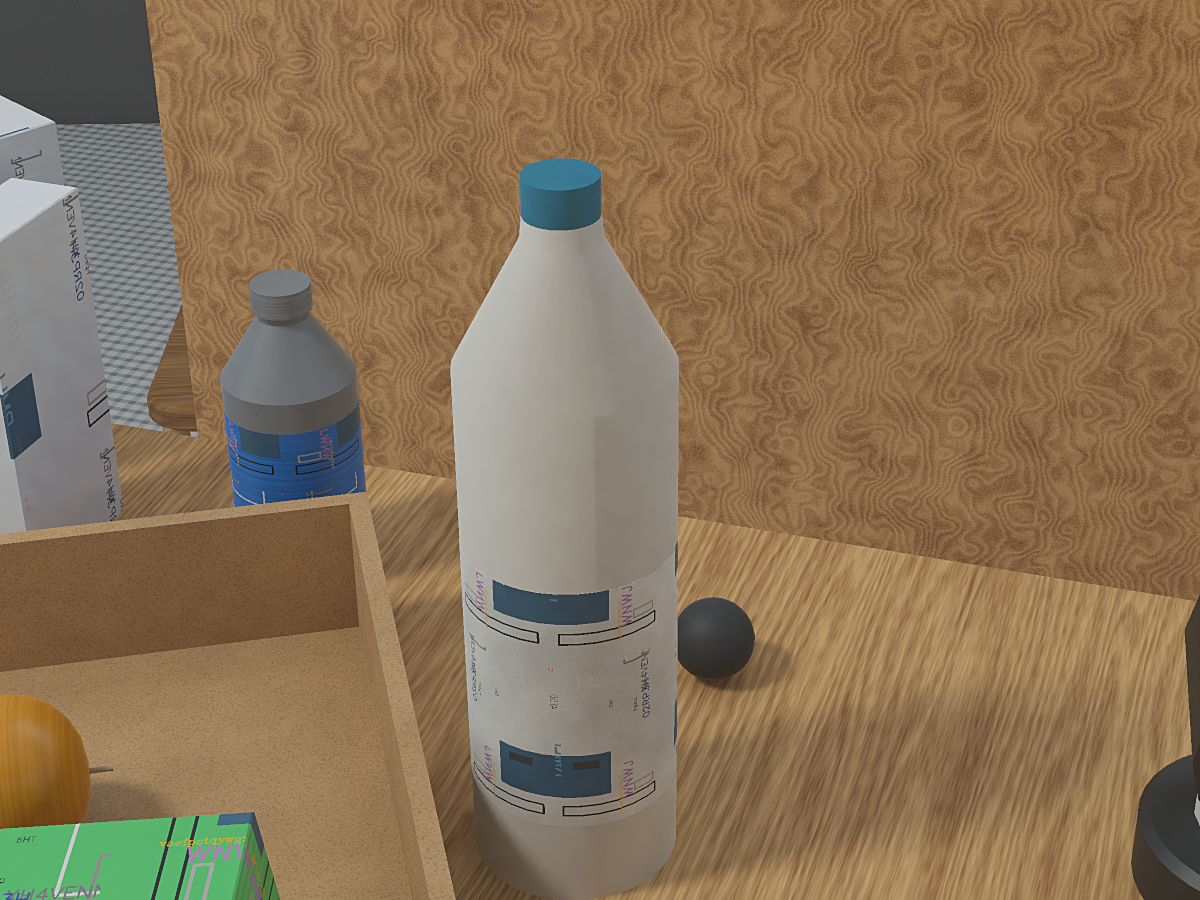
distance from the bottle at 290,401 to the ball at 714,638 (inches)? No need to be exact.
9 in
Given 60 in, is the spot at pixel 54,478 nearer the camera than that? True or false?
True
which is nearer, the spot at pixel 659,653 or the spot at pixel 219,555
The spot at pixel 659,653
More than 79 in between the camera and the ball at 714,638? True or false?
False
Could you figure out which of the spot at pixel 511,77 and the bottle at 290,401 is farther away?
The spot at pixel 511,77
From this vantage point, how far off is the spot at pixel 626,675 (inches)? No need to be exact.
34 in
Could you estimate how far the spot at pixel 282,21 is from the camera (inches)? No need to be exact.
55 in
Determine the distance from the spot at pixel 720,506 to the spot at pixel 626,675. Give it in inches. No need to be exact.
24 in
